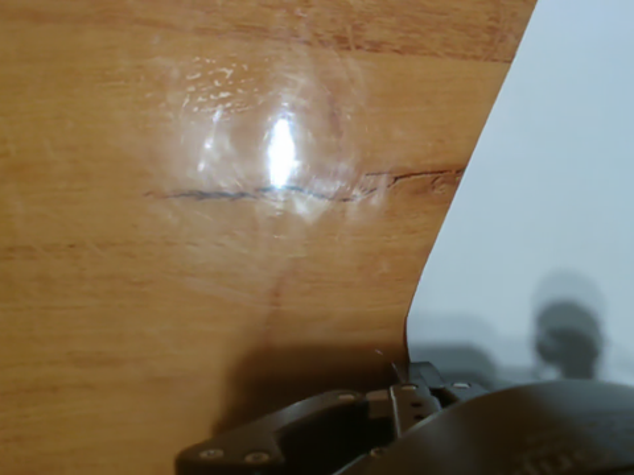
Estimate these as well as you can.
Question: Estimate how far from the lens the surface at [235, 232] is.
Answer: 8.4 inches.

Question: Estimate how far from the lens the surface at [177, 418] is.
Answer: 8.3 inches.

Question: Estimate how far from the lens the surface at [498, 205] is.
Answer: 8.8 inches.

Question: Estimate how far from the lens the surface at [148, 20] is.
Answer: 8.4 inches.

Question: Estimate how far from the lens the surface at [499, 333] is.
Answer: 8.7 inches.

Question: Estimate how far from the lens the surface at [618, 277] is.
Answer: 8.9 inches.

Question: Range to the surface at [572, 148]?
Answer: It's roughly 8.9 inches from the lens.

